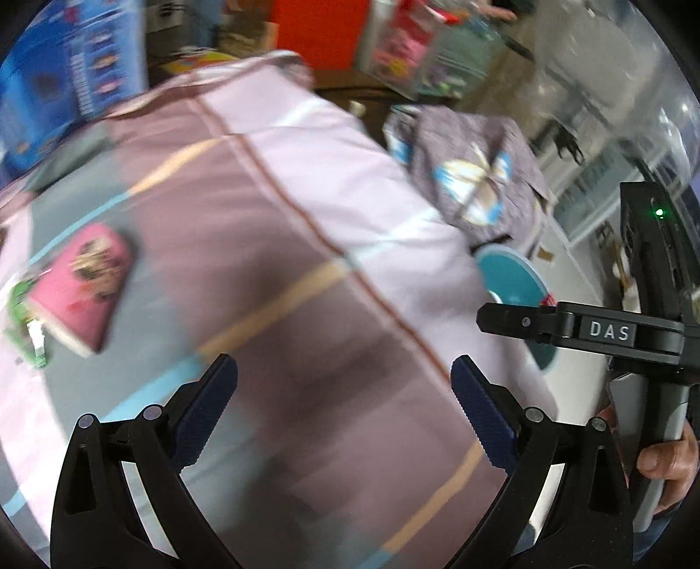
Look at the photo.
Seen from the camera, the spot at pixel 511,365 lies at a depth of 0.22 meters.
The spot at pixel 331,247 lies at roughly 0.24 meters from the camera.
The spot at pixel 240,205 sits 0.23 meters from the camera.
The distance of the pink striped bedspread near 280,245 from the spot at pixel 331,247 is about 0.04 meters.
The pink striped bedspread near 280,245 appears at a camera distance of 0.22 meters.
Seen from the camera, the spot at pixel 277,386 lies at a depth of 0.17 meters.
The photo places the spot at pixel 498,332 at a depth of 0.14 meters.
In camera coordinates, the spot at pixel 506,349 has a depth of 0.23 meters.
